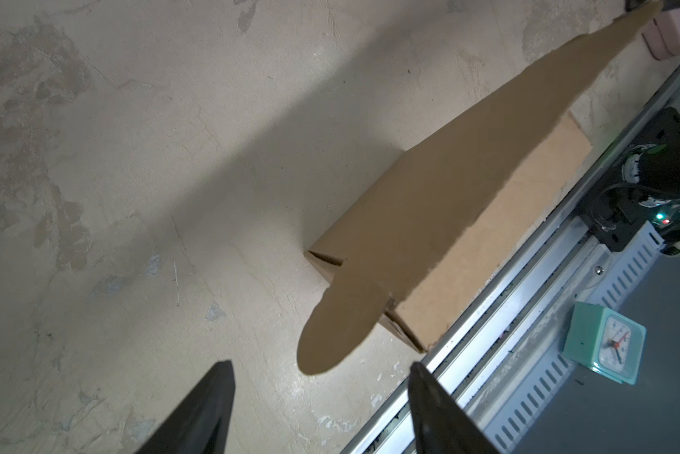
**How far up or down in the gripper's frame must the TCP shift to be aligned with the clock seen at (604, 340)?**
14.3 cm down

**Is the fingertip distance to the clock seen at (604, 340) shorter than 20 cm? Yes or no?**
No

